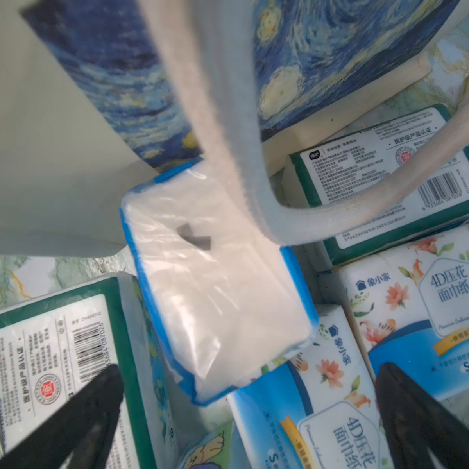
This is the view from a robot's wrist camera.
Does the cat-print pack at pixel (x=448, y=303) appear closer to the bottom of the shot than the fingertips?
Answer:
no
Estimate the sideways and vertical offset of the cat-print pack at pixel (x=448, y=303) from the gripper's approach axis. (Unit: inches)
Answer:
right 5.4, down 1.3
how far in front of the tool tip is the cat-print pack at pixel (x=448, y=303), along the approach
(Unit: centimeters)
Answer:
7.6
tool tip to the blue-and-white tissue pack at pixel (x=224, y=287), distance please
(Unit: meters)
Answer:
0.036
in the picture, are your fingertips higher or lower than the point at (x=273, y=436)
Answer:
higher
